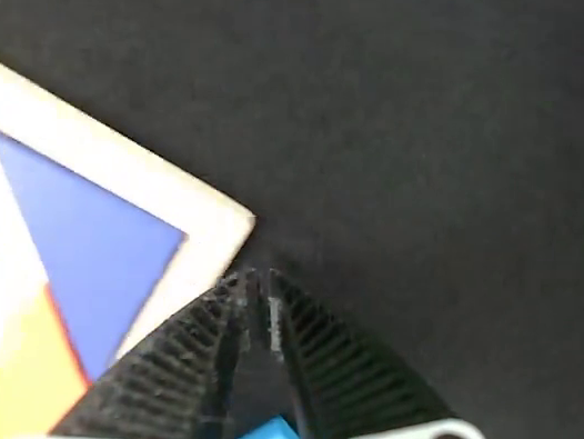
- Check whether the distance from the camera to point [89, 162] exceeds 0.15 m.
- No.
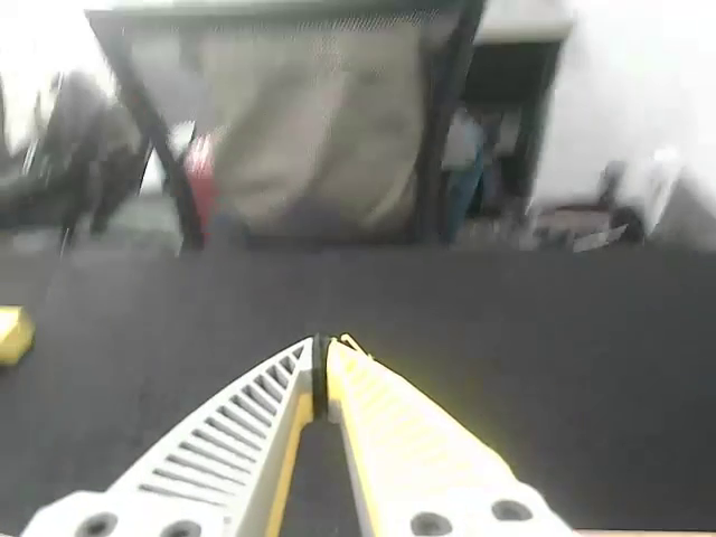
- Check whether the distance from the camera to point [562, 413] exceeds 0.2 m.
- Yes.
